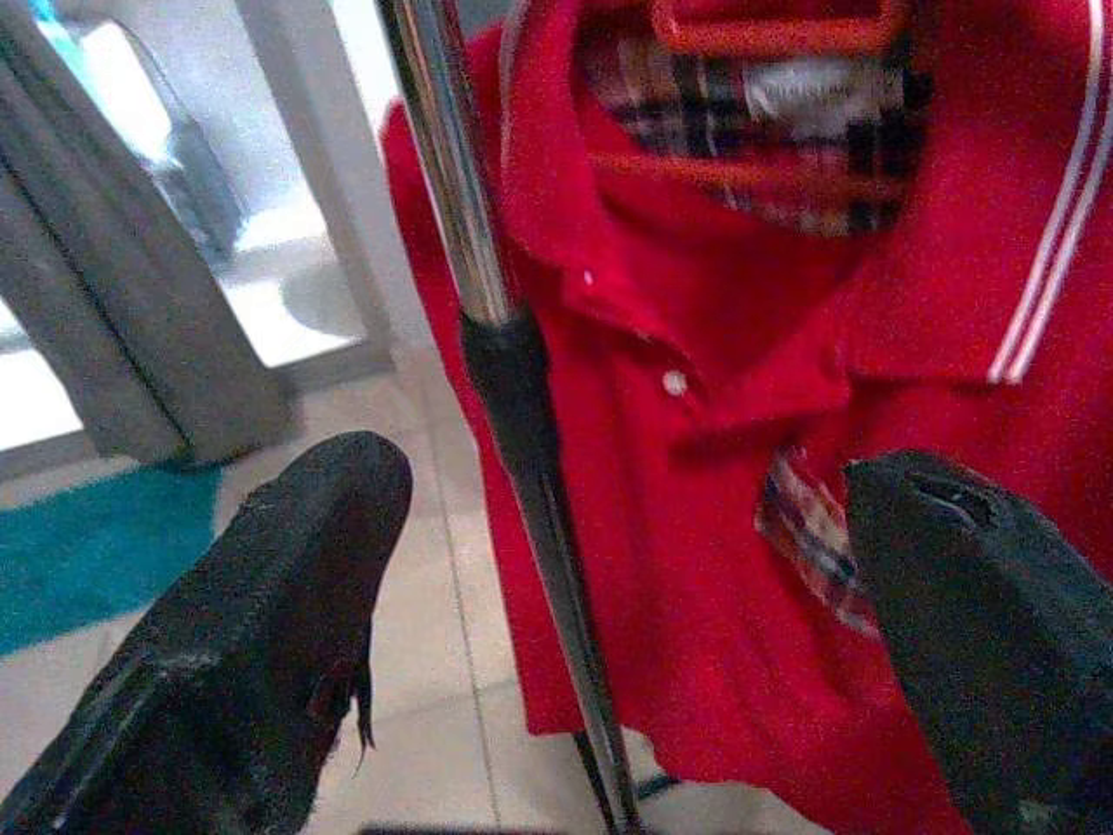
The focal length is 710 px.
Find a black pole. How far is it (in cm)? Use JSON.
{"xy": [505, 348], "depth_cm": 25.4}
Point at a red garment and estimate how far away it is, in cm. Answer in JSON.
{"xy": [717, 390], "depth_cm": 33.3}
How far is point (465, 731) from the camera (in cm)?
90.9
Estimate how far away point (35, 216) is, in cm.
93.3
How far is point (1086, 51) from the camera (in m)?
0.19
